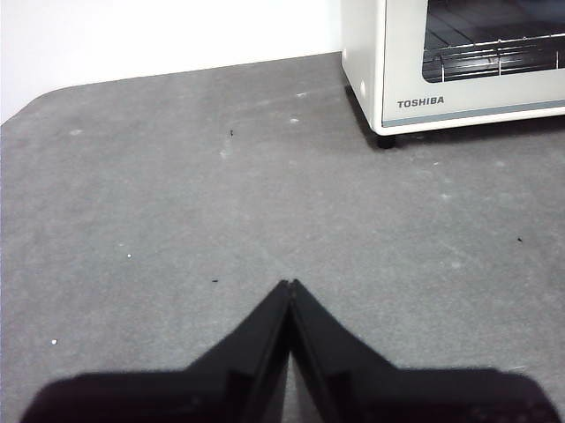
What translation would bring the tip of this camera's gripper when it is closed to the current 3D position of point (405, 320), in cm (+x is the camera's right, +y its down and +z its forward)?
(6.9, 3.5, 11.7)

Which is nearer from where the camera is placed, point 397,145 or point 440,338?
point 440,338

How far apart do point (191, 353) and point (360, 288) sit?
0.370ft

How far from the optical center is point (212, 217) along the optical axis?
13.44 inches

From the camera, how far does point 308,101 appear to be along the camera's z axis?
1.703ft

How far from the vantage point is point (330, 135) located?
441 mm

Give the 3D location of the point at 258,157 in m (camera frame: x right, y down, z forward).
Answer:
(-0.032, -0.057, 0.417)

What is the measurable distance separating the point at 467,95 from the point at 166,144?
1.047 ft

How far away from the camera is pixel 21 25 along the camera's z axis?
606 mm

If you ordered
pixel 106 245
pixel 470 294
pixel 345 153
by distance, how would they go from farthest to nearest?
1. pixel 345 153
2. pixel 106 245
3. pixel 470 294

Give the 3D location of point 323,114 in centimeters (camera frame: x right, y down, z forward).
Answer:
(4.2, -11.9, 48.5)

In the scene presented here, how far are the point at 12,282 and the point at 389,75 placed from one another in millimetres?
342

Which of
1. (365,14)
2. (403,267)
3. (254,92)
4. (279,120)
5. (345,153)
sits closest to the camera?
(403,267)

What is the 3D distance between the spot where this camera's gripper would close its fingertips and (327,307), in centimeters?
13.6

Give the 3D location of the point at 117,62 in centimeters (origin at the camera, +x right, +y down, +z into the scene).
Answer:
(-27.7, -24.3, 65.2)

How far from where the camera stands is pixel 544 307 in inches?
9.33

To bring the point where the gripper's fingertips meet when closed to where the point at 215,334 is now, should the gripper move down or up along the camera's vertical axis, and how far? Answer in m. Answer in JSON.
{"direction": "down", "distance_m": 0.046}

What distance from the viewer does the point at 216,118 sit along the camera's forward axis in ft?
1.664

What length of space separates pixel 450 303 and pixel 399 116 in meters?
0.188

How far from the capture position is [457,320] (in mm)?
236

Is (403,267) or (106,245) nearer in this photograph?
(403,267)

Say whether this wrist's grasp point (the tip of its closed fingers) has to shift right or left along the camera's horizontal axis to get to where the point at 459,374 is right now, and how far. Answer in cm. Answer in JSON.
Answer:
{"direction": "right", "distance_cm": 2.3}

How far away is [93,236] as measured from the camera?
33.7 cm

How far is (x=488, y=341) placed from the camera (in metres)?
0.224

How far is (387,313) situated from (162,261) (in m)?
0.168

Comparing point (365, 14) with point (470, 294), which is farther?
point (365, 14)

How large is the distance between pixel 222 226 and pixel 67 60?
502mm
